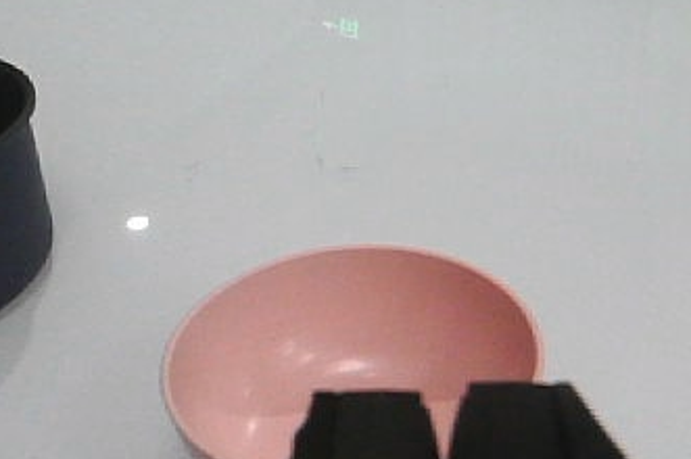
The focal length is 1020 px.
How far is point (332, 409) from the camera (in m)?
0.11
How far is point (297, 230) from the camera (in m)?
0.55
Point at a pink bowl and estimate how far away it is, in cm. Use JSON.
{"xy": [345, 318], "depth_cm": 42.6}
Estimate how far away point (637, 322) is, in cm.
47.6
